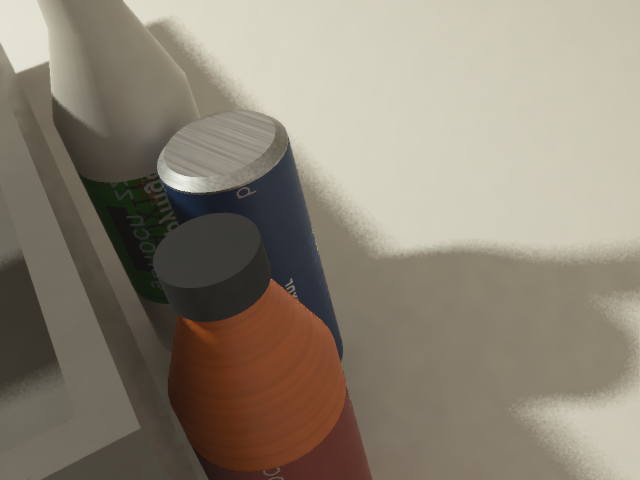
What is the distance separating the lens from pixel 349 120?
0.55m

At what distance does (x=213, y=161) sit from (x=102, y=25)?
70 millimetres

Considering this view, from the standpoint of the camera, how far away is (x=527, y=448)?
13.35 inches

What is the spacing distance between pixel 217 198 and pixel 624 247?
228mm

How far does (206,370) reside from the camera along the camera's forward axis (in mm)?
225

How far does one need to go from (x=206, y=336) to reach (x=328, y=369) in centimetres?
4.0

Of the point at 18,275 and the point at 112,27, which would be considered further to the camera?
the point at 18,275

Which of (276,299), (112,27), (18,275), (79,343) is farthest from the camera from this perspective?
(18,275)

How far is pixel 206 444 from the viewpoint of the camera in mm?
238

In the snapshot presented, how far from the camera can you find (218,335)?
0.22 m

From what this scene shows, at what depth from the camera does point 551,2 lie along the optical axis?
0.62 meters

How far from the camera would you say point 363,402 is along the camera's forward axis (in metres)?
0.37

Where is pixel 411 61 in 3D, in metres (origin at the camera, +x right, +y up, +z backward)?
(0.068, 0.133, -0.598)

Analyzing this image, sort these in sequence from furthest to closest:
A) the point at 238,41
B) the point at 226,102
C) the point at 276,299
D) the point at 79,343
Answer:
the point at 238,41 > the point at 226,102 > the point at 276,299 > the point at 79,343

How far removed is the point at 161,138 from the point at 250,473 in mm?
153

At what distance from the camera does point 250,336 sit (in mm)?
221

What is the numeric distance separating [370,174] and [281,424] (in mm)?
292

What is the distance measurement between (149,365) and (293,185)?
15.3 cm

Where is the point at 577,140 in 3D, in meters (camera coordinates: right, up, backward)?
(0.157, 0.061, -0.489)

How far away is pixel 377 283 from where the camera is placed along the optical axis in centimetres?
43.0

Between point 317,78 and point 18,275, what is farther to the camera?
point 317,78

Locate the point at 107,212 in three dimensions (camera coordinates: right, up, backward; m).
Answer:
(-0.095, 0.012, -0.357)
